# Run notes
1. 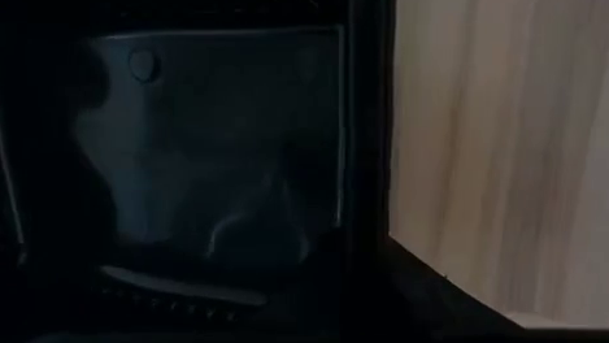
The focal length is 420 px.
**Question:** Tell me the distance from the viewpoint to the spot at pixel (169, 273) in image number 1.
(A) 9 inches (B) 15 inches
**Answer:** A

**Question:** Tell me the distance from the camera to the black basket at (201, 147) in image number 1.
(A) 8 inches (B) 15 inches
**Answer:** A

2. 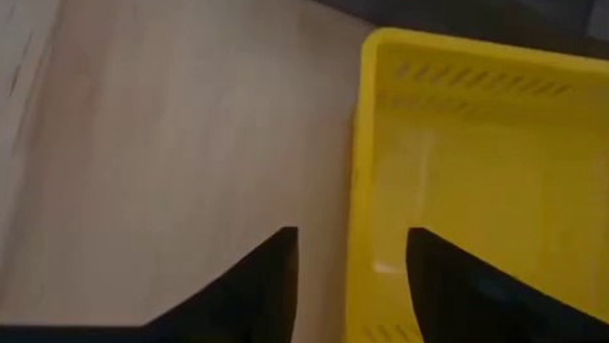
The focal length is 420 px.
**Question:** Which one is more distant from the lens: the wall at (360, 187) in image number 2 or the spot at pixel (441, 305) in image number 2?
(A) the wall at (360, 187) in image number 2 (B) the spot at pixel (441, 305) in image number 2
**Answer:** A

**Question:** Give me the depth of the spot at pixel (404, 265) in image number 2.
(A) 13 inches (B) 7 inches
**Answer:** B

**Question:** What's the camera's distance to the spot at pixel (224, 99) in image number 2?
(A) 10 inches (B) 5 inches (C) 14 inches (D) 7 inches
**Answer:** D

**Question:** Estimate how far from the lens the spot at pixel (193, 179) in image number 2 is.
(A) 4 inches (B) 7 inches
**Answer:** B

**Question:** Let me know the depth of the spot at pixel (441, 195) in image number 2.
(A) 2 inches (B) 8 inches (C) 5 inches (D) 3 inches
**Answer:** B

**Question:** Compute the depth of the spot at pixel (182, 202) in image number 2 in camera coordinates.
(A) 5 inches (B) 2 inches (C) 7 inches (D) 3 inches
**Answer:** C

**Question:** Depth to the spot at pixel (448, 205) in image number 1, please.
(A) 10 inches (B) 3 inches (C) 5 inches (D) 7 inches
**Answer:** D

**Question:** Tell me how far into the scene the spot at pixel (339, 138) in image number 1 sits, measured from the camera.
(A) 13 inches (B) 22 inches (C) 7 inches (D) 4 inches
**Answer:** C

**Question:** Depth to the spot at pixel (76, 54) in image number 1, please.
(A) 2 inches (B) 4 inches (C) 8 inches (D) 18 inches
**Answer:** C

